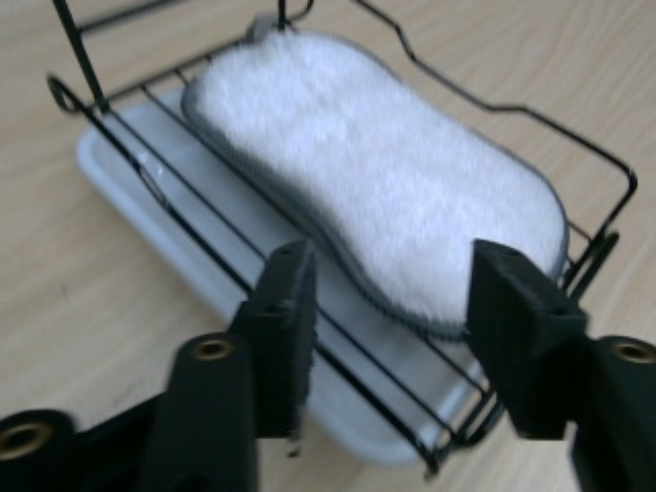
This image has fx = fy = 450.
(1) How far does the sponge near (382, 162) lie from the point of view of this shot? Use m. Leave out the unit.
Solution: 0.166
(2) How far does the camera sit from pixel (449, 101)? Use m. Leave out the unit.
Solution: 0.273
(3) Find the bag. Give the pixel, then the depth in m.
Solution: No bag in view.
